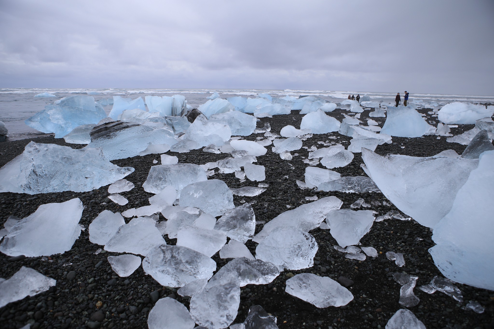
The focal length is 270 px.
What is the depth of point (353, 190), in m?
3.294
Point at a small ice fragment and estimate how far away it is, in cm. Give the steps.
Location: (124, 264)
Edge pixels: (109, 264), (140, 264)
Span in pixels = 140 − 109 = 31 px
Actual span ≈ 24.9 cm
Distance from the camera = focal length × actual span / span in pixels = 270 × 24.9 / 31 = 216.9 cm
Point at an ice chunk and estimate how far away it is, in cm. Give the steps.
Location: (419, 182)
Edge pixels: (366, 172), (458, 189)
Span in pixels = √((458 − 366)² + (189 − 172)²) = 94 px
Actual span ≈ 90.4 cm
Distance from the camera = focal length × actual span / span in pixels = 270 × 90.4 / 94 = 259.7 cm
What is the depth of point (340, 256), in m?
2.309
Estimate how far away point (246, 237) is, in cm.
250.3
